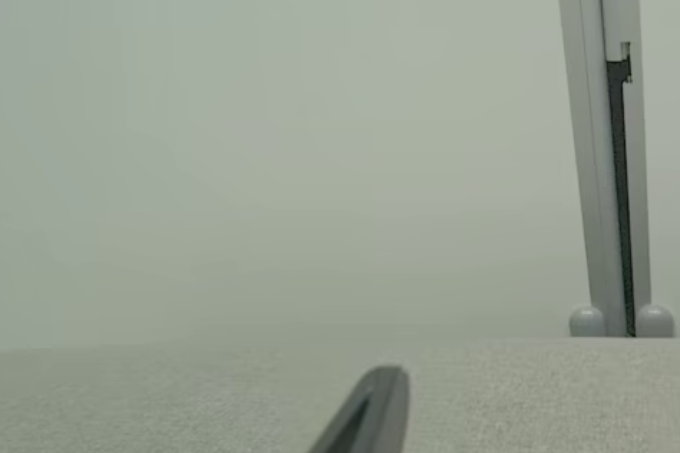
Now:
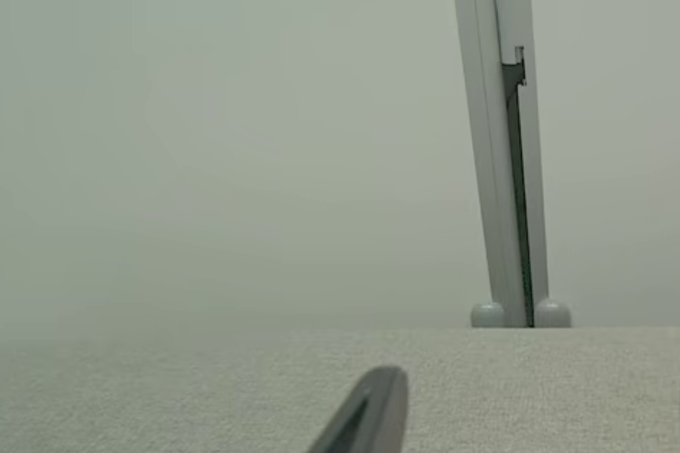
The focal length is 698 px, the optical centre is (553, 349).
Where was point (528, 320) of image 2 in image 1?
[629, 326]
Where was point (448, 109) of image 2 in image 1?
[549, 110]
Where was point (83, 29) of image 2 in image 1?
[194, 42]
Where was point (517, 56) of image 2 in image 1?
[622, 53]
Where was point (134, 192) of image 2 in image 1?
[240, 202]
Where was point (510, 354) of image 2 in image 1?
[626, 366]
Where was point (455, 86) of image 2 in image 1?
[557, 86]
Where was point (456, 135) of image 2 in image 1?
[558, 137]
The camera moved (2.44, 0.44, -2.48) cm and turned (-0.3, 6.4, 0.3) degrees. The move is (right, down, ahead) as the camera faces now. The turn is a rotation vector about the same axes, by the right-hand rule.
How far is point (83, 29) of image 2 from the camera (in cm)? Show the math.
In image 1: (194, 42)
Lens distortion: too large to triangulate
Depth ~ 66.1 cm
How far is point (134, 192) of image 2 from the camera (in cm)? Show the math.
In image 1: (240, 202)
Lens distortion: small
Without the rotation = (240, 202) rotated by (0.3, -6.4, -0.3) degrees = (140, 191)
Parallax in x = 140 - 134 = 6 px, too small to triangulate
Depth ~ 74.3 cm
